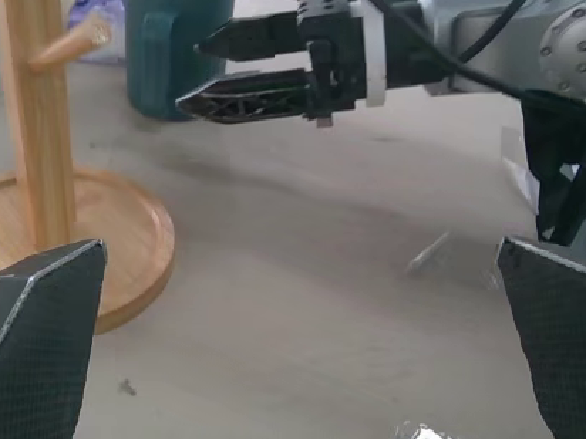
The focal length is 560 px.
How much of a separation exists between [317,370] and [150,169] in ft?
0.567

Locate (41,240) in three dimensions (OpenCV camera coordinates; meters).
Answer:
(-0.111, 0.009, 0.241)

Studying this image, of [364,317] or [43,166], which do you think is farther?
[364,317]

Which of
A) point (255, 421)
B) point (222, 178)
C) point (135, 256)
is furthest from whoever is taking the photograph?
point (222, 178)

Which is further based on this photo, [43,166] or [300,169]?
[300,169]

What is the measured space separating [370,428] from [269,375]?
45 millimetres

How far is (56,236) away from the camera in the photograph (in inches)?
9.60

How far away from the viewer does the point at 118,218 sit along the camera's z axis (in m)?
0.284

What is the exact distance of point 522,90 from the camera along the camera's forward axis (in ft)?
0.949

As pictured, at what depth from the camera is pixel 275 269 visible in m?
0.289

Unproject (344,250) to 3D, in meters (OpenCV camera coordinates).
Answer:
(0.028, 0.017, 0.310)

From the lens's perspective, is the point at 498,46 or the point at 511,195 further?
the point at 511,195

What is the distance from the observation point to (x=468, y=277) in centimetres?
30.7

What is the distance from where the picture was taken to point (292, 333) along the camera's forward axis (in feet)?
0.842

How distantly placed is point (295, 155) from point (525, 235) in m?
0.154

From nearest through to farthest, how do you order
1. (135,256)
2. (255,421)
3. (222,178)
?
(255,421)
(135,256)
(222,178)

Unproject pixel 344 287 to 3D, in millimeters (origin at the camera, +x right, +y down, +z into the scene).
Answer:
(26, 35, 287)

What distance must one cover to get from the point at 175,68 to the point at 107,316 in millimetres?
185

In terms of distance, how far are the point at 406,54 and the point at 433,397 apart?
0.162m

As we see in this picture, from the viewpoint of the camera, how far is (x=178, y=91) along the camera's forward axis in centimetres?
37.0

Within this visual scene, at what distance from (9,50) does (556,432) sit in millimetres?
192

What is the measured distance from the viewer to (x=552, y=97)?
0.289 metres

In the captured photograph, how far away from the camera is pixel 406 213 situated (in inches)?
13.75
